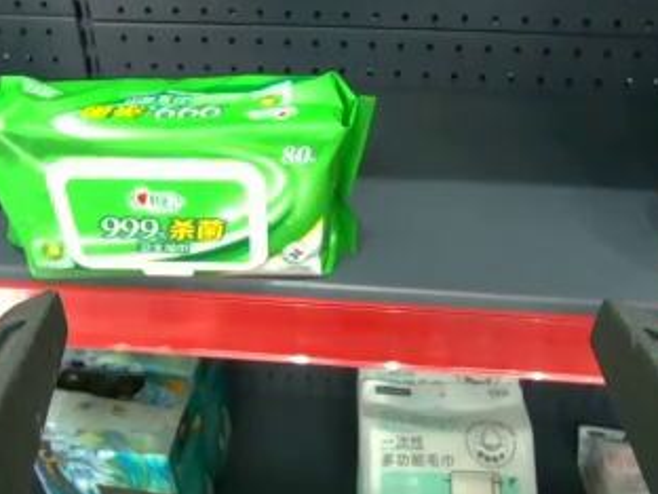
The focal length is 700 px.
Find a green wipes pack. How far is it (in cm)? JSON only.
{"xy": [161, 172], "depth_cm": 34.7}
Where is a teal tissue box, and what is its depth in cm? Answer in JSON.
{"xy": [125, 457], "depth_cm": 56.8}
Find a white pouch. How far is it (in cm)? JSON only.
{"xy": [454, 486], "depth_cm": 67.8}
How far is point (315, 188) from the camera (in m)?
0.362
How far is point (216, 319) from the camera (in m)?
0.404
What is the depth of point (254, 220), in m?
0.368
